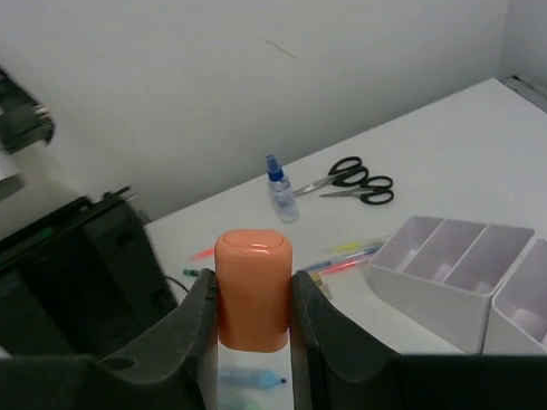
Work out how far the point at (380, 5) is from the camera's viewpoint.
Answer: It's roughly 29.4in from the lens.
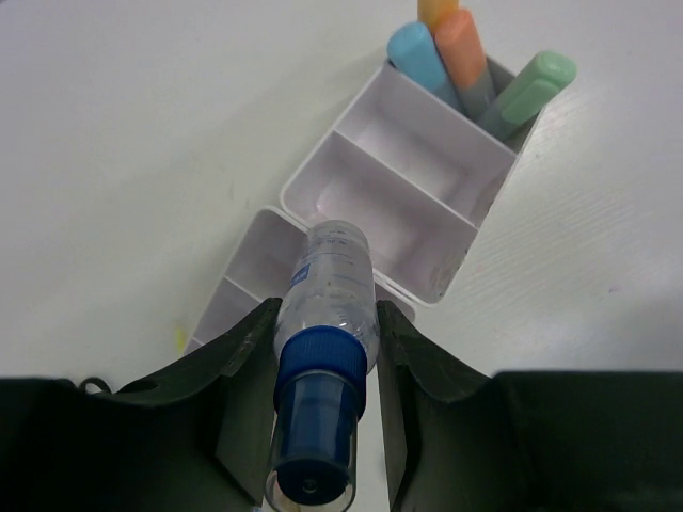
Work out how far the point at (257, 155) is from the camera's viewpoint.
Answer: It's roughly 13.0in from the lens.
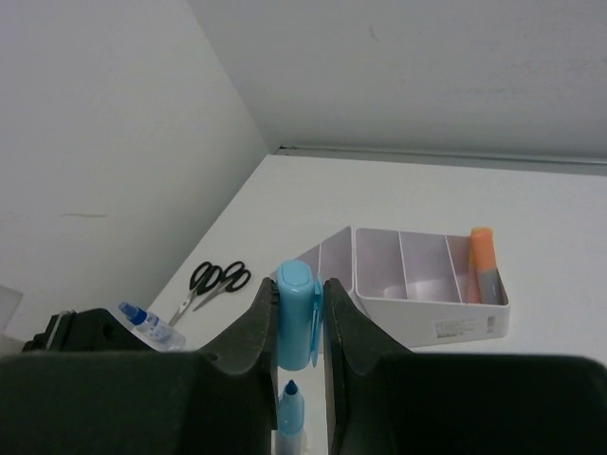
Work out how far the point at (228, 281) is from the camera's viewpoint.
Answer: It's roughly 25.2in from the lens.
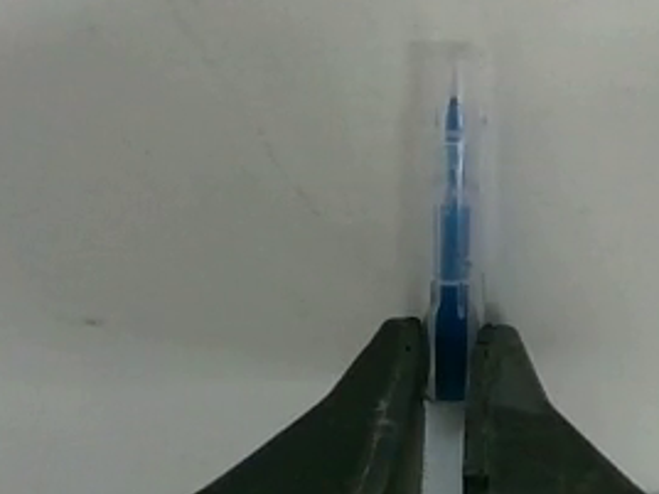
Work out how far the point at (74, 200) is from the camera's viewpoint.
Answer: It's roughly 6.5in from the lens.
